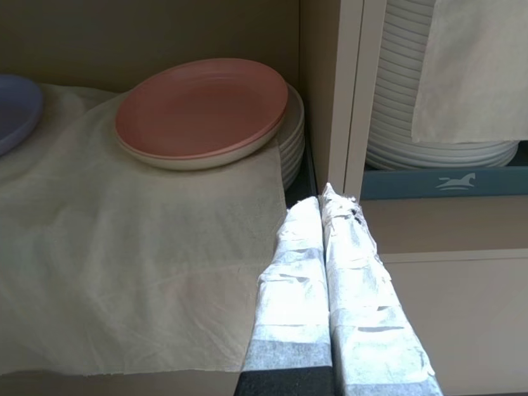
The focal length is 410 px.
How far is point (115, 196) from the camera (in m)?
0.392
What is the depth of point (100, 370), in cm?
47.4
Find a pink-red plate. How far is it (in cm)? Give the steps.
Location: (199, 116)
Endpoints: (115, 127), (286, 101)
Apparent span = sqrt((286 - 115)^2 + (127 - 101)^2) = 173 px
True span ≈ 17.9 cm
Distance = focal length * true span / apparent span = 410 * 17.9 / 173 = 42.4 cm
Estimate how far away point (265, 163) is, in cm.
39.2
